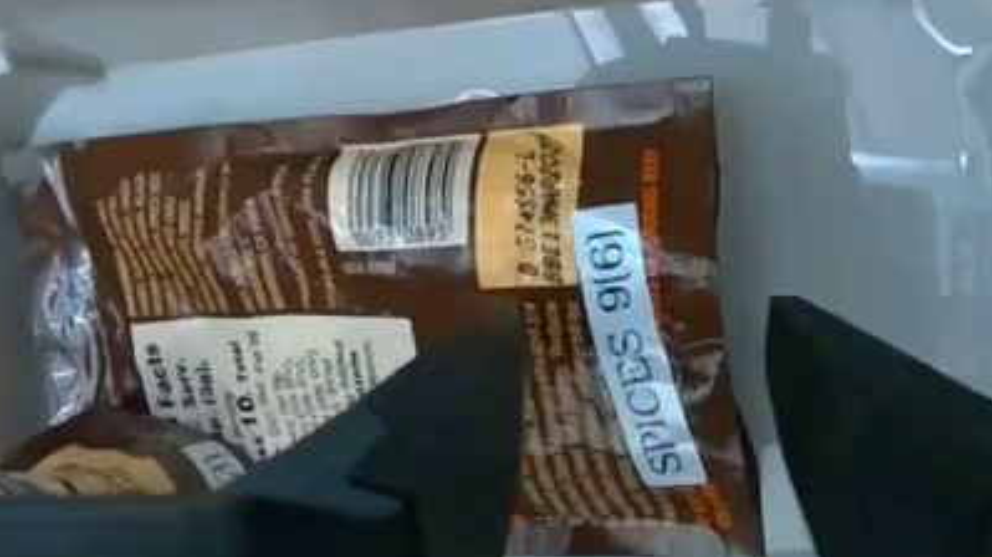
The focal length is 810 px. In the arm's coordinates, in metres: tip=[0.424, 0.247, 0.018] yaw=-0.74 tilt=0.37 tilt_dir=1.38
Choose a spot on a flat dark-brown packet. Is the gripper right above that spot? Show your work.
Flat dark-brown packet: pixel (389, 336)
Spot straight below the gripper: (655, 334)
Offset right in the image ≈ -0.040 m
Offset up in the image ≈ -0.002 m
Image right, in the arm's axes = (cos(yaw), sin(yaw)) = (cos(-0.74), sin(-0.74)) = (0.738, -0.674)
Image up, in the arm's axes = (-sin(yaw), cos(yaw)) = (0.674, 0.738)
Move = offset right × image right + offset up × image up = -0.040 × (0.738, -0.674) + (-0.002) × (0.674, 0.738) = (-0.031, 0.025) m
New position = tip + move = (0.424, 0.247) + (-0.031, 0.025) = (0.393, 0.272) m
Length of the move = √((-0.031)² + 0.025²) = 0.040 m
Lined up (within 0.02 m)? 0.040 ≥ 0.02, so no
